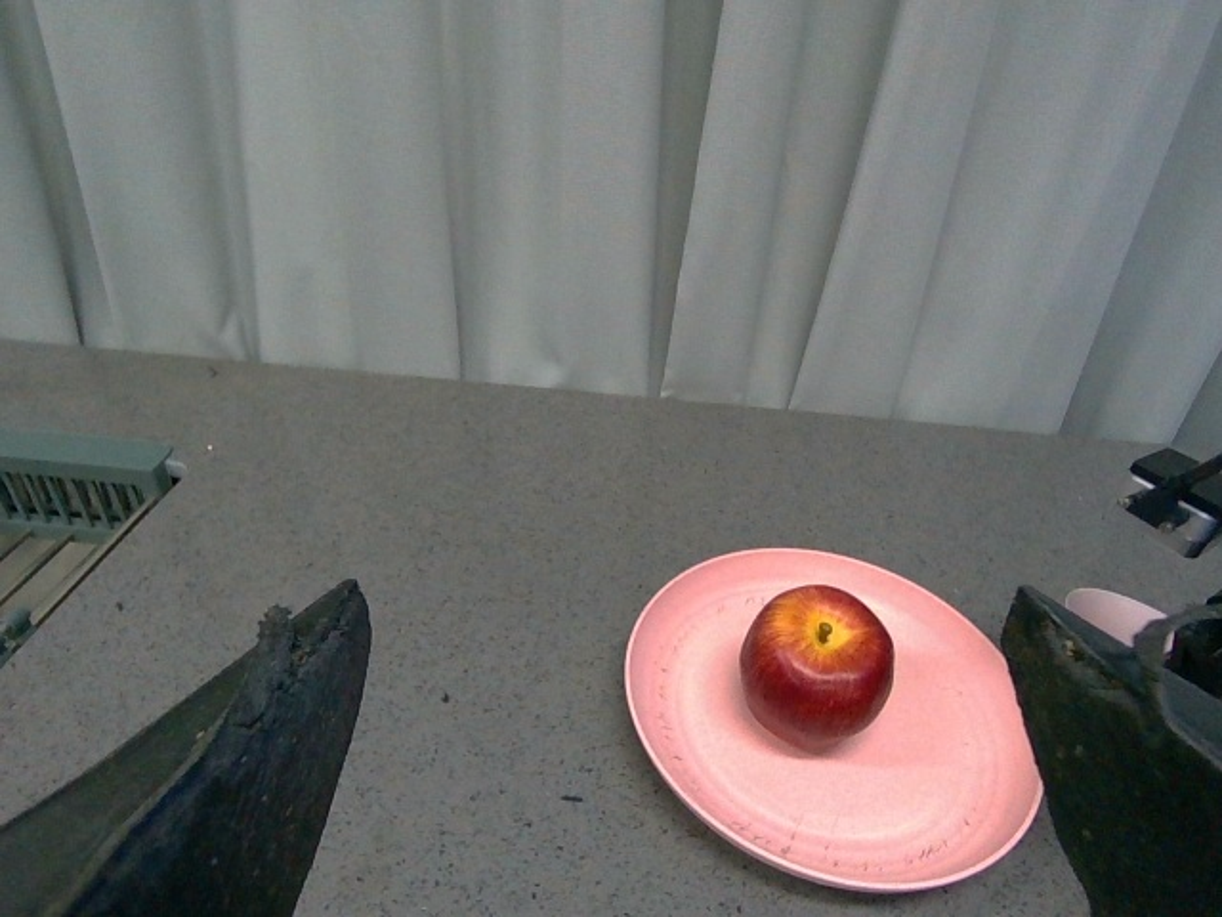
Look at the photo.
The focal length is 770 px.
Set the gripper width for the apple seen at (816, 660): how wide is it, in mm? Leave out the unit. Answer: 76
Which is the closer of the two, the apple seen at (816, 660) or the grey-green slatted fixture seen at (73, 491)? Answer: apple
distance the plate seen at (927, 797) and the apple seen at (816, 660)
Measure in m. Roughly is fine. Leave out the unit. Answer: 0.10
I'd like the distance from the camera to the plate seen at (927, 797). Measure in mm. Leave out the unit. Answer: 391
